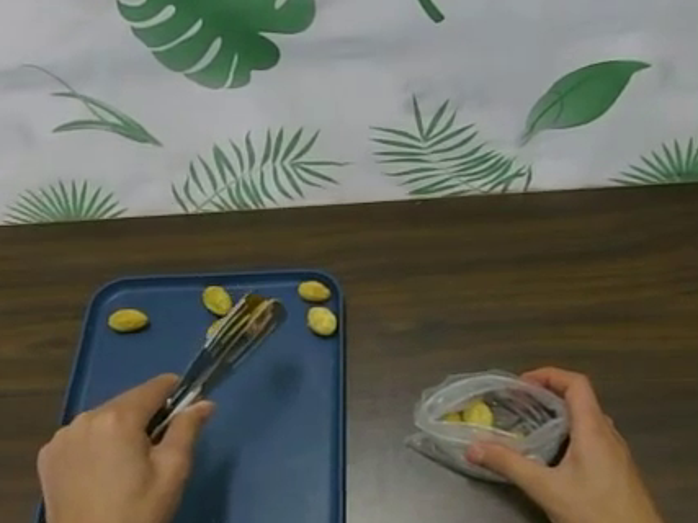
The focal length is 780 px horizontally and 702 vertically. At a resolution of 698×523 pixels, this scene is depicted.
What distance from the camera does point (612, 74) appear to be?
2.107 feet

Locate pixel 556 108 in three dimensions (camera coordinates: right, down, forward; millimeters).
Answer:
(178, -146, 667)

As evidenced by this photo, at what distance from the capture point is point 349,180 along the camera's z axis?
2.386 ft

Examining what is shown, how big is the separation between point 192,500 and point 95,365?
15.4cm

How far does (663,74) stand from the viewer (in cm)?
64.1

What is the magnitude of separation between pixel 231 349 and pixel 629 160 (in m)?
0.421

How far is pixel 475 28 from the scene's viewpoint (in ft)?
1.987

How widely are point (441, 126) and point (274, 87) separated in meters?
0.151

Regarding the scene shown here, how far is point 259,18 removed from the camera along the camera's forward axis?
587 mm

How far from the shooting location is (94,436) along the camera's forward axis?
0.442m

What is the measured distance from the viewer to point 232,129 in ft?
2.225

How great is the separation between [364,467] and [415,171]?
30.0 centimetres

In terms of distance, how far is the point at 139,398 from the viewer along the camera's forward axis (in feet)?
1.528

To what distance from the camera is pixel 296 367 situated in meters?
0.635

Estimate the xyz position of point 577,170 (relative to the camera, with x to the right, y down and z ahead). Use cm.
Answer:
(21.3, -9.4, 72.5)

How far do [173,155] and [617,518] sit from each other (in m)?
0.480

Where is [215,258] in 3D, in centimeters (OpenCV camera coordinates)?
(-12.4, -0.4, 72.5)
